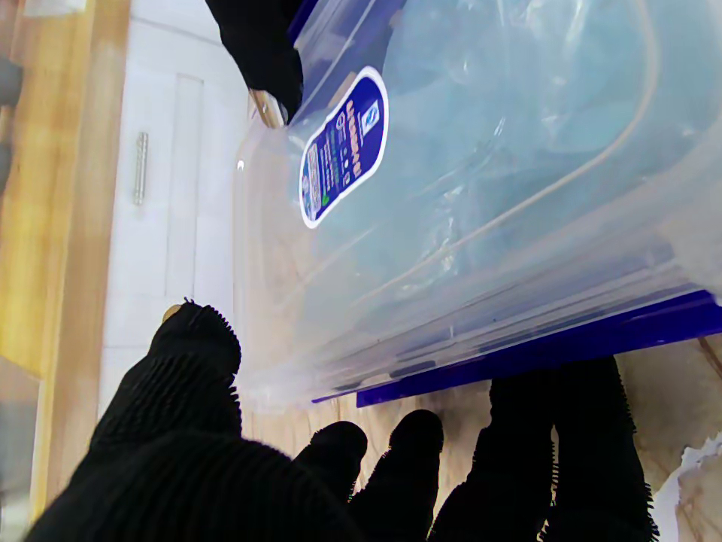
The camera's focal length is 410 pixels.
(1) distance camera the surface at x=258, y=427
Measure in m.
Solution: 0.355 metres.
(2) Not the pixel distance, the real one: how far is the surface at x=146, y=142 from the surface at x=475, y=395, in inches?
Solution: 16.9 inches.
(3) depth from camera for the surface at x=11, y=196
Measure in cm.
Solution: 37.0 centimetres.
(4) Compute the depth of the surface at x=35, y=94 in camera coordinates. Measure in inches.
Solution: 15.7 inches.
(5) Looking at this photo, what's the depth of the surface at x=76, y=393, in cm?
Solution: 37.2 centimetres.
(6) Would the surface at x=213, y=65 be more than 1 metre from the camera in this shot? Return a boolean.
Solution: False
